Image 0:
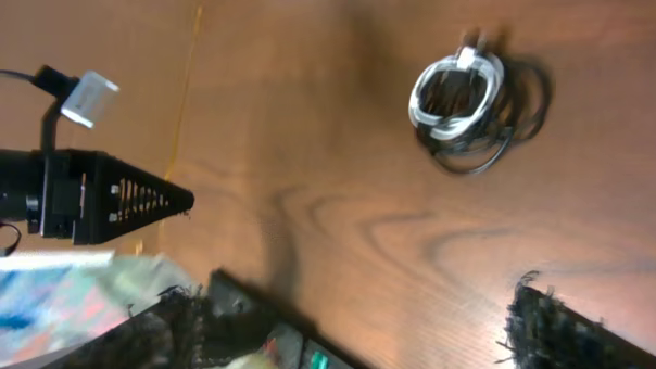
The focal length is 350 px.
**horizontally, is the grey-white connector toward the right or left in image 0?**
left

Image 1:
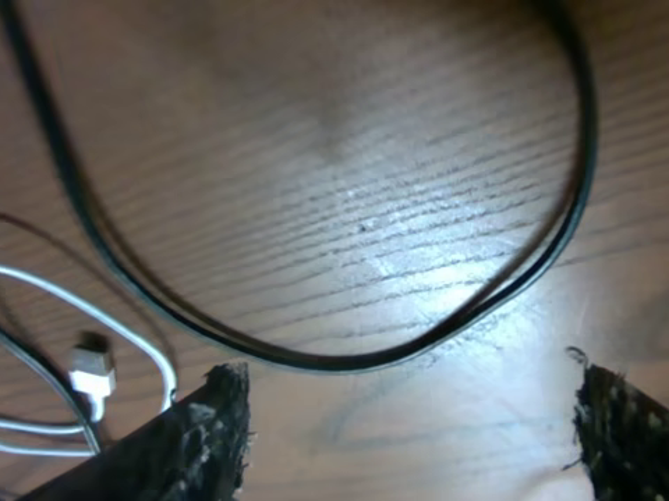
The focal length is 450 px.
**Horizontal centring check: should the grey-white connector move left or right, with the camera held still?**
right

